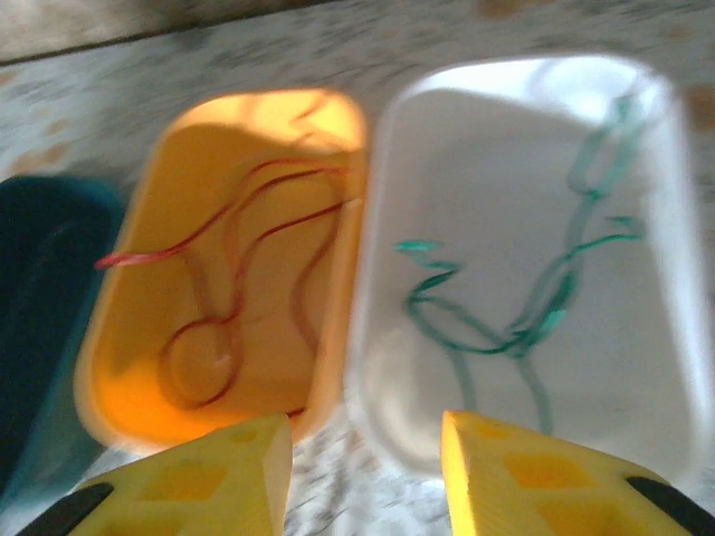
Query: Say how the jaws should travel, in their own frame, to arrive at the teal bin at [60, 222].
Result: Left 271 mm, down 57 mm and forward 305 mm.
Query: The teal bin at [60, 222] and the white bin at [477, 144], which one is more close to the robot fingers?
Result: The white bin.
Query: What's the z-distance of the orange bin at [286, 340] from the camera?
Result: 306 mm.
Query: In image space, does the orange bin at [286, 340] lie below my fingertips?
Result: No.
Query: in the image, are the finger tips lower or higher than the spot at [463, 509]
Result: Higher.
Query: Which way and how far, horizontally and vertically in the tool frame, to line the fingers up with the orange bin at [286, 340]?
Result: Left 52 mm and down 103 mm.
